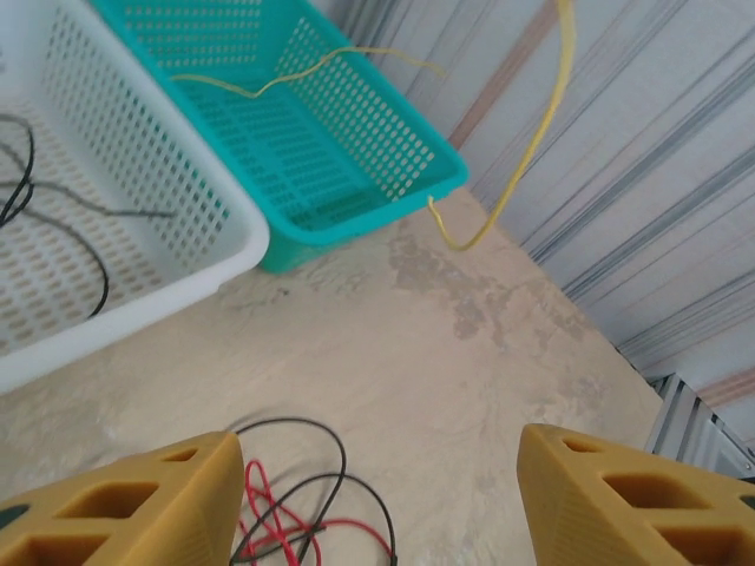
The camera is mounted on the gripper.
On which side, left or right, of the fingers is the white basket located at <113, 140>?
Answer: Left.
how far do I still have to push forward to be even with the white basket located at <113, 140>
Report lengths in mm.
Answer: 331 mm.
